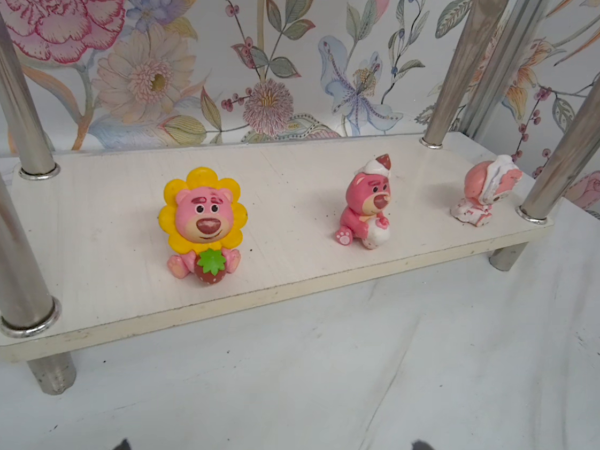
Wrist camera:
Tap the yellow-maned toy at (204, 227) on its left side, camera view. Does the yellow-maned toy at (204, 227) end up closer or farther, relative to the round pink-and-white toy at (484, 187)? Closer
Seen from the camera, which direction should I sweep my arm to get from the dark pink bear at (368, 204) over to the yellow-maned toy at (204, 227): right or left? Left
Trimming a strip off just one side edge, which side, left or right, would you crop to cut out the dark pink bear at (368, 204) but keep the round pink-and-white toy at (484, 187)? Left
